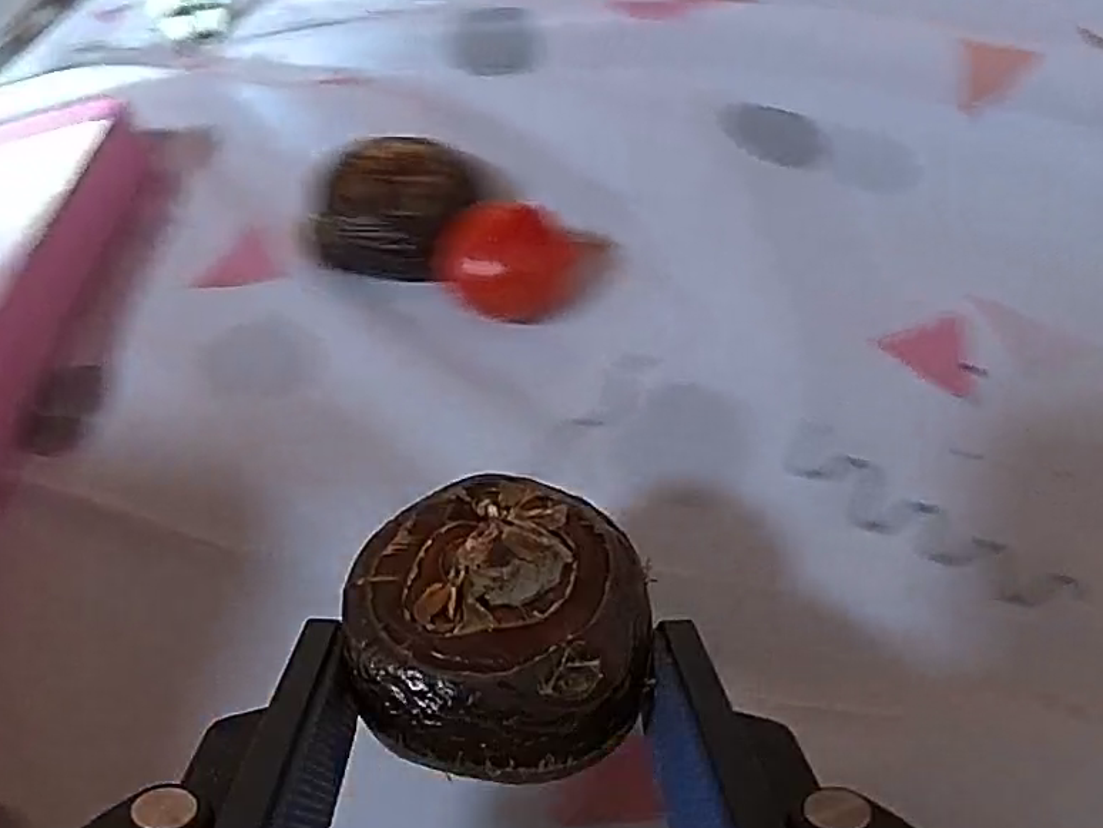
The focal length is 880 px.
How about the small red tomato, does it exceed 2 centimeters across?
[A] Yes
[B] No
[A]
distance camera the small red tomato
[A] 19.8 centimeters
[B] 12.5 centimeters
[A]
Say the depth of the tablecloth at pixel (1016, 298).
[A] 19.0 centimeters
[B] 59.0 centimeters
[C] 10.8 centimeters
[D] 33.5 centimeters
[A]
